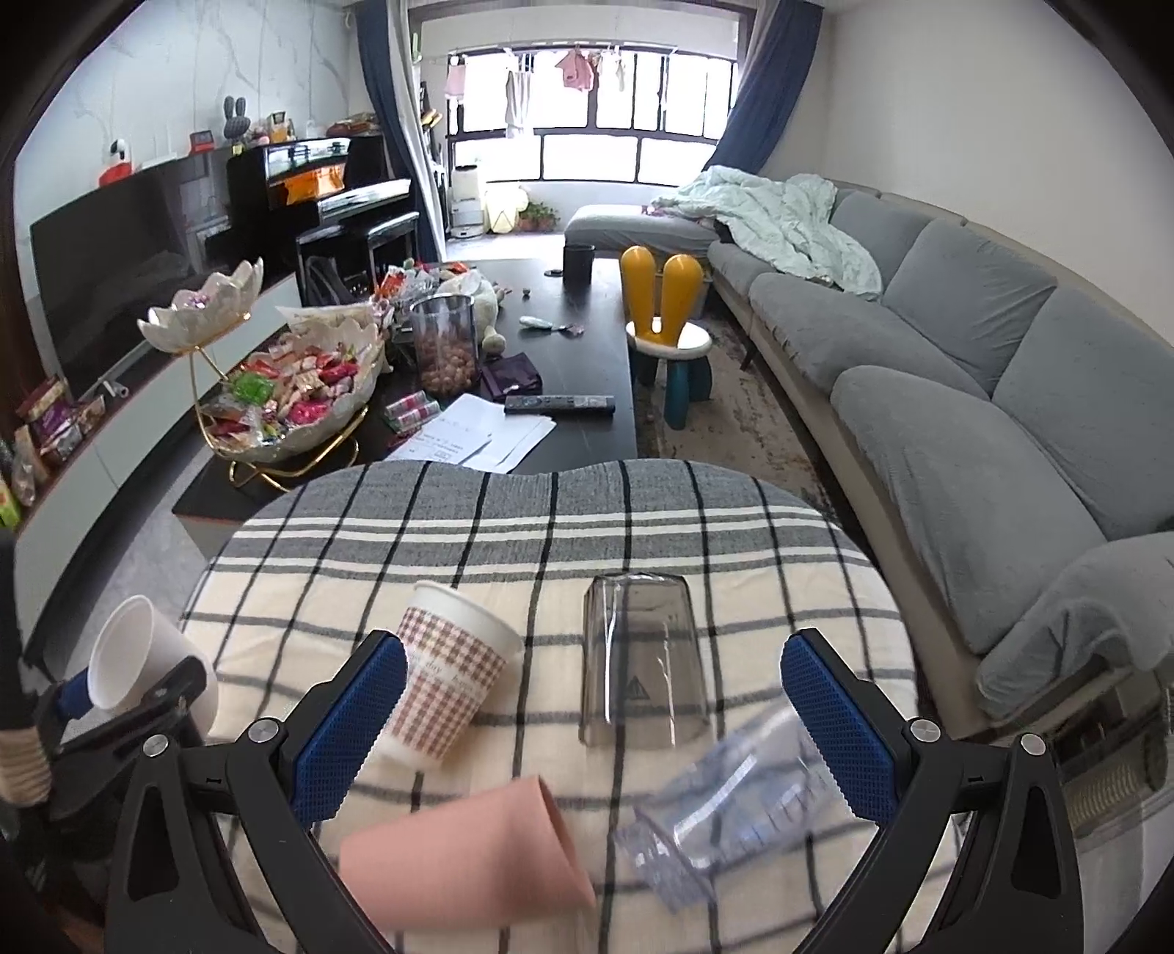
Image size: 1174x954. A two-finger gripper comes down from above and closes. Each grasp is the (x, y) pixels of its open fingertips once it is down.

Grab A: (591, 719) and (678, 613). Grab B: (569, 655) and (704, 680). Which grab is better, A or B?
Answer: B

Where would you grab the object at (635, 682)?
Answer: [[565, 663], [708, 658]]

